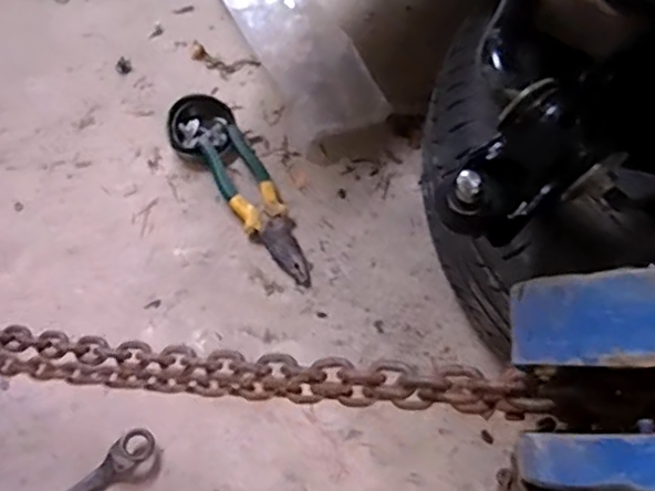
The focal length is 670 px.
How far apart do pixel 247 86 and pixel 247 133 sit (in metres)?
0.083

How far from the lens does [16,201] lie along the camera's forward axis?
28.58 inches

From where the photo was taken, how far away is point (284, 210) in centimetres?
71.5

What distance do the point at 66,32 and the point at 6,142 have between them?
184mm

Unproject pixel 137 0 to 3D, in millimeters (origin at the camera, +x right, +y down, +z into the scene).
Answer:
(-263, -340, 892)

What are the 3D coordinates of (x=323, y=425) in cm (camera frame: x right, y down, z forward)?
(-0.6, 16.4, 62.7)

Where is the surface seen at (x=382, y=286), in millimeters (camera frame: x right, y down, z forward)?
(53, 41, 692)

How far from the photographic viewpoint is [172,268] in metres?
0.694

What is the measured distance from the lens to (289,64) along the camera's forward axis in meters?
0.831

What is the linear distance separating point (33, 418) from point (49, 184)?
0.881 feet

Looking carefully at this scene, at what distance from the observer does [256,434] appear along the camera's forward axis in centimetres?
62.2

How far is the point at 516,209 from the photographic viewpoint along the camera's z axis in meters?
0.446

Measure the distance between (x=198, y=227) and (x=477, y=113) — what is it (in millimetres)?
314

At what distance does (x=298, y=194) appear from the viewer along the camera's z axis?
2.427 ft

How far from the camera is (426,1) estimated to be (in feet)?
3.041

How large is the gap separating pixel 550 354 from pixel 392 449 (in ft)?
1.114

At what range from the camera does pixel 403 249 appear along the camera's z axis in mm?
717
